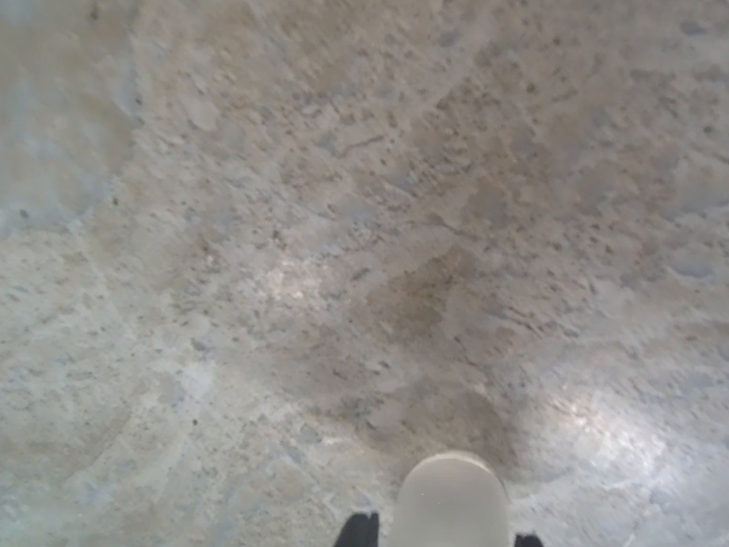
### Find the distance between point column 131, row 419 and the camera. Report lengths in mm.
122 mm

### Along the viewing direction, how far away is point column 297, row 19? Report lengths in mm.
82 mm

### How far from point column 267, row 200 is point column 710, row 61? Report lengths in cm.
7.4 cm

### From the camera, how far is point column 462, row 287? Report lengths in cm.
9.4 cm

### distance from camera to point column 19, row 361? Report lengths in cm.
12.1 cm

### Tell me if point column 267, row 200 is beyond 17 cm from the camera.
no

